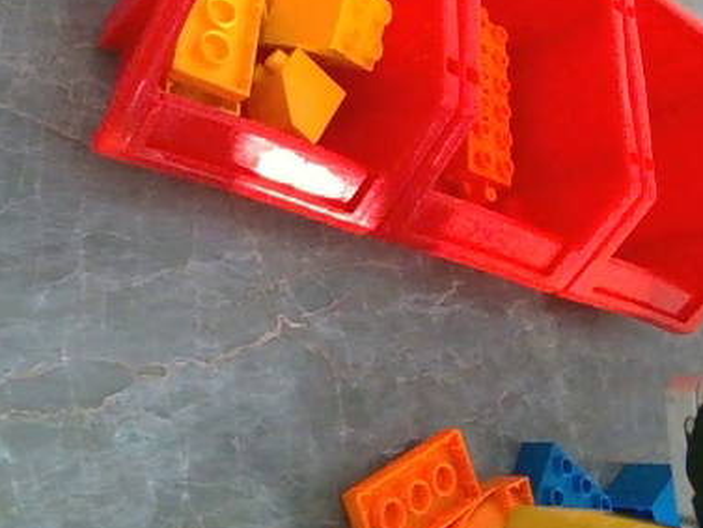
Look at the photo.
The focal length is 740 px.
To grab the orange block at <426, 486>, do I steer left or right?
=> Right.
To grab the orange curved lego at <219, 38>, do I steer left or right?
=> Left.
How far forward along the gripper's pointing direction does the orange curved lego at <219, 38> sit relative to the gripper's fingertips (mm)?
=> 200 millimeters.
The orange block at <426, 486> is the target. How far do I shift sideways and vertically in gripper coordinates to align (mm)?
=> Right: 43 millimeters / down: 179 millimeters.
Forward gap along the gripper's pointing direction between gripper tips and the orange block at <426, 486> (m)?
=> 0.148 meters.
